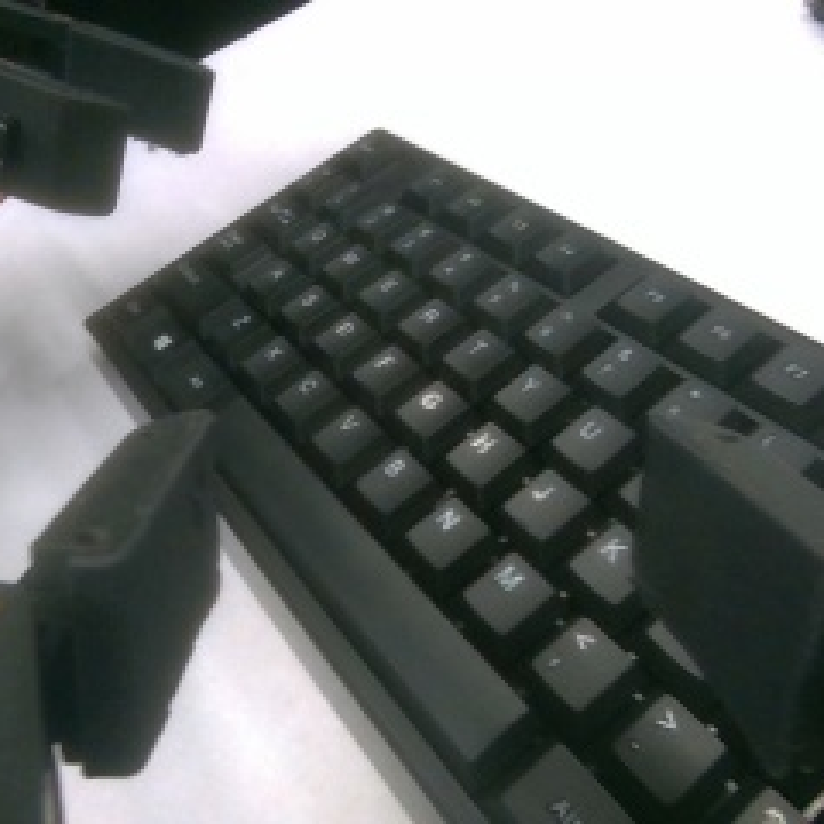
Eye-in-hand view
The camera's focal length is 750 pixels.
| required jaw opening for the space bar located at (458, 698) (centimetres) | 1.7 |
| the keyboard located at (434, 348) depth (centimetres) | 19.3 |
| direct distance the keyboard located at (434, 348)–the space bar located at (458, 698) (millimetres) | 89 |
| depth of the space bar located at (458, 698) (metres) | 0.136 |
